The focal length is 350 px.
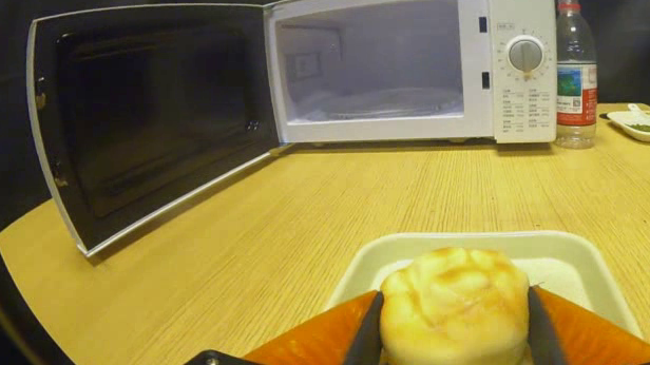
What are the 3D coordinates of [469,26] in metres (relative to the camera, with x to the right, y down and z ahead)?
(0.150, -0.204, 0.330)

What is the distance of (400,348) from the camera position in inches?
4.65

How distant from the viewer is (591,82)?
0.308 metres

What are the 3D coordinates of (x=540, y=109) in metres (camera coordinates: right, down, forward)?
(0.241, -0.097, 0.329)

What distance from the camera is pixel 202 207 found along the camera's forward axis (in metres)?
0.398

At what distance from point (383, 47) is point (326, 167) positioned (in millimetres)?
192

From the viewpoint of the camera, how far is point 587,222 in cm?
20.2

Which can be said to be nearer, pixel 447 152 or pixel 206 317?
pixel 206 317

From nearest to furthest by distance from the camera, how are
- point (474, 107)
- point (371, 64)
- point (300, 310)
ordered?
1. point (300, 310)
2. point (474, 107)
3. point (371, 64)

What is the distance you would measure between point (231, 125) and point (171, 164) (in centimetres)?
10.6

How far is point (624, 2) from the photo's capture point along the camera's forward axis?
1.371 feet

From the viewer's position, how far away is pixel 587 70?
0.303m

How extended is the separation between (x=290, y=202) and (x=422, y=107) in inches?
9.12

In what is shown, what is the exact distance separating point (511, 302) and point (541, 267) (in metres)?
0.087

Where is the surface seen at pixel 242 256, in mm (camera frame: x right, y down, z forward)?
(-72, 68, 276)

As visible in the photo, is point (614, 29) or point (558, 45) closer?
point (558, 45)

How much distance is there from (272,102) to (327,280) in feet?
1.076

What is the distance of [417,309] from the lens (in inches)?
4.79

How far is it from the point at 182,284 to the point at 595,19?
83.7cm

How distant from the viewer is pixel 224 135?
421 mm

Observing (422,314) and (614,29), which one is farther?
(614,29)

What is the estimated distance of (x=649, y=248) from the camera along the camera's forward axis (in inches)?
5.88

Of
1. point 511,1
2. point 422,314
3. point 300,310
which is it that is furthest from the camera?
point 511,1
